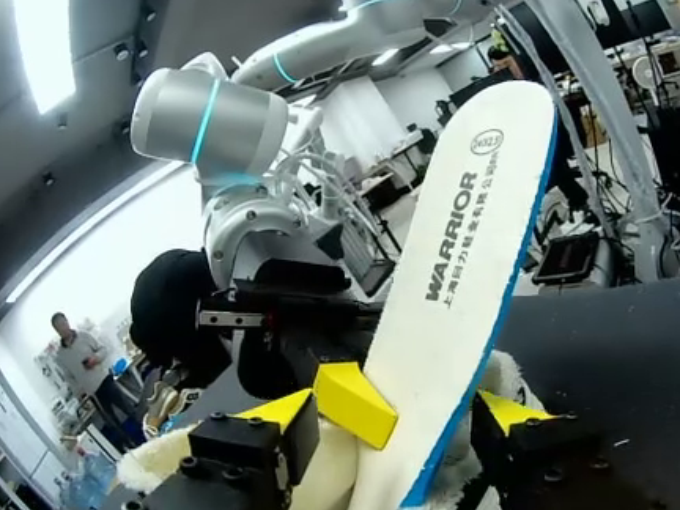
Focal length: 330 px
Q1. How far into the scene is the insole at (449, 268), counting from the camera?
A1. 0.108 metres.

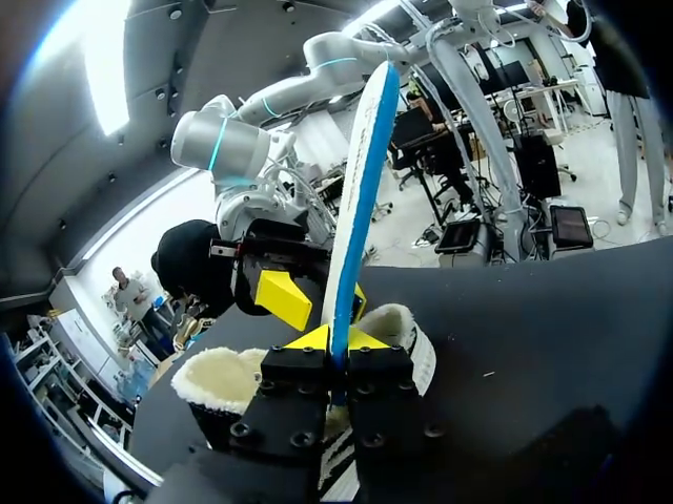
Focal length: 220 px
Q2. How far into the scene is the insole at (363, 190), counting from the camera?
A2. 0.077 metres.

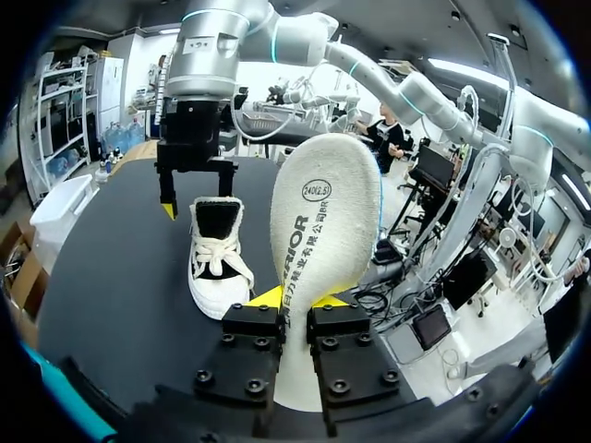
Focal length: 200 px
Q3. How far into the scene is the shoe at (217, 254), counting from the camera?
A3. 0.267 metres.

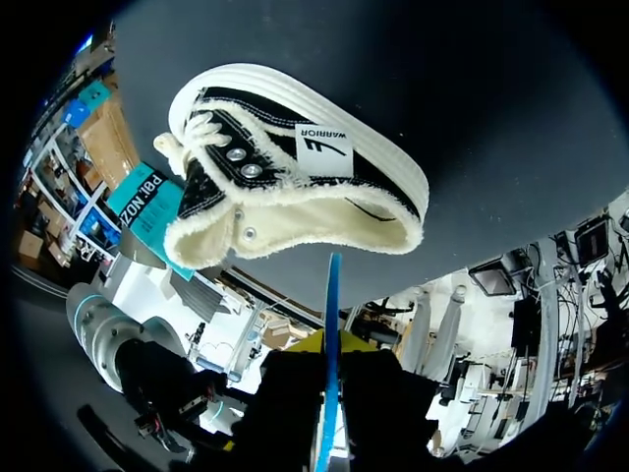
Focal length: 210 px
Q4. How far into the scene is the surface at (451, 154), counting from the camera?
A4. 0.118 metres.

